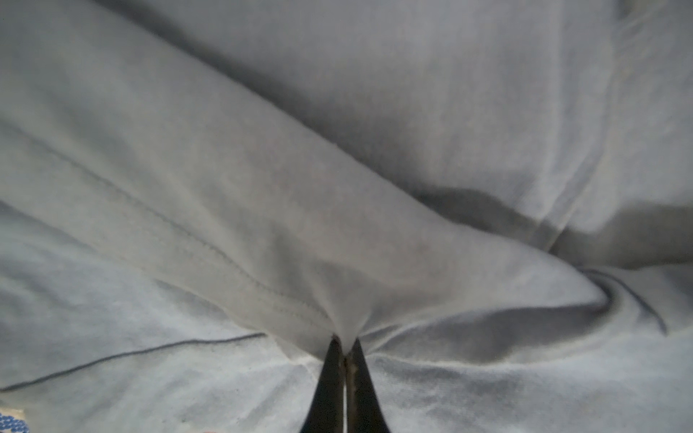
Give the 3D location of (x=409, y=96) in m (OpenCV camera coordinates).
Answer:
(0.018, -0.031, 0.069)

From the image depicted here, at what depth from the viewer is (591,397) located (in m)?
0.091

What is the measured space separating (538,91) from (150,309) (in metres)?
0.147

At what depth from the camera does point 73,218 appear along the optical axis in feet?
0.263

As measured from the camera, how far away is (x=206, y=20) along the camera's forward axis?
0.218 feet

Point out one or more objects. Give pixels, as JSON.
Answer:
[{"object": "grey shirt", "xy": [262, 169]}]

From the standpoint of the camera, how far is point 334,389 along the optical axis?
0.068m

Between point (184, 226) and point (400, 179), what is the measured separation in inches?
2.96

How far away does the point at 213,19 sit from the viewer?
6.6 centimetres

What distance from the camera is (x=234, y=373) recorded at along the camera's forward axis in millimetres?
106

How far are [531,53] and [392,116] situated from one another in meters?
0.036

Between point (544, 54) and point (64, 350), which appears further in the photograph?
point (64, 350)

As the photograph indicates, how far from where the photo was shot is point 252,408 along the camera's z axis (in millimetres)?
112

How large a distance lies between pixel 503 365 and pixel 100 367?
0.522 ft

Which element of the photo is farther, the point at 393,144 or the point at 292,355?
the point at 292,355

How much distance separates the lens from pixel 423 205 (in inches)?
2.96

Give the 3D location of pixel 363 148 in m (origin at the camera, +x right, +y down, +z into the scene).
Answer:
(0.006, -0.019, 0.075)
